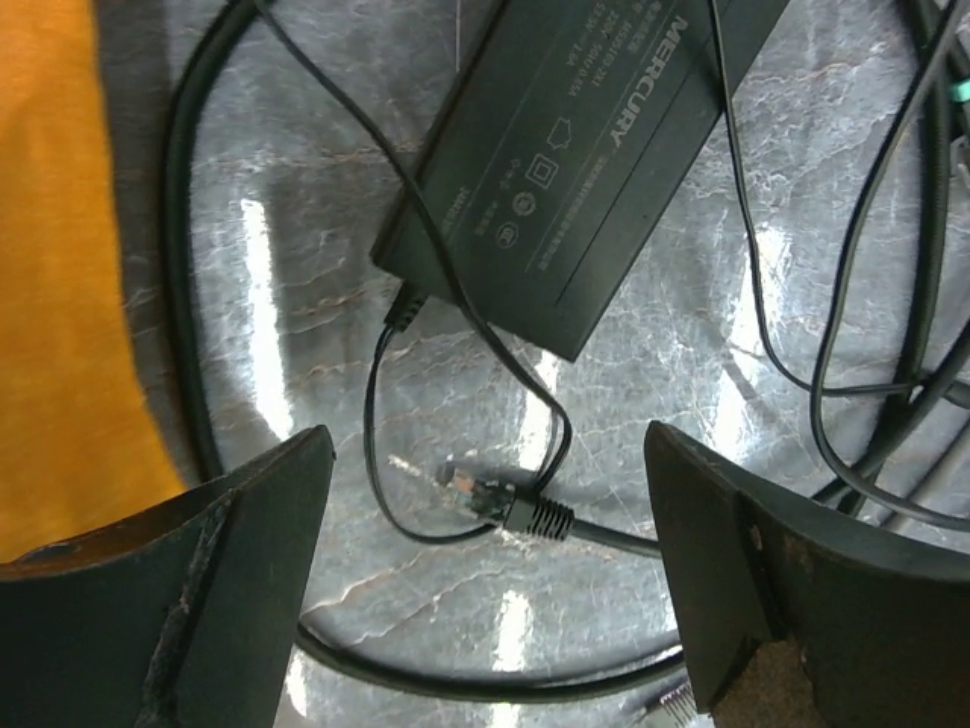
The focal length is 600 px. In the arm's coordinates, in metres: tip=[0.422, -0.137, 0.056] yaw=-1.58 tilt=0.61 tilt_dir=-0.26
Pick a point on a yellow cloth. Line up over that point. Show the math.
Yellow cloth: pixel (85, 463)
Going straight down, the gripper lands at: (465, 385)
Error right in the image ~ -0.088 m
Error up in the image ~ 0.005 m, after correcting for the viewing angle (in raw pixels, the point is below the landing spot)
Image right, in the arm's axes = (cos(yaw), sin(yaw)) = (cos(-1.58), sin(-1.58)) = (-0.009, -1.000)
Image up, in the arm's axes = (-sin(yaw), cos(yaw)) = (1.000, -0.009)
Move = error right * image right + error up * image up = -0.088 * (-0.009, -1.000) + 0.005 * (1.000, -0.009) = (0.006, 0.088) m
Target = tip + move = (0.422, -0.137) + (0.006, 0.088) = (0.428, -0.049) m
Distance to move = sqrt(0.006**2 + 0.088**2) = 0.088 m
Lined up before the move (within 0.02 m)? 0.088 >= 0.02, so no
